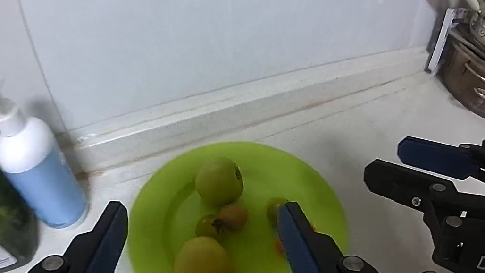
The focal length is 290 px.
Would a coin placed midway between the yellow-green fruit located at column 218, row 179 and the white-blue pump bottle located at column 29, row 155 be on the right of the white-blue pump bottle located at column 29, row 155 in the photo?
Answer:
Yes
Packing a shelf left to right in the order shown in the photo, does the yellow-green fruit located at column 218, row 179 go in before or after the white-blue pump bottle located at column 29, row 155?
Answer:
After
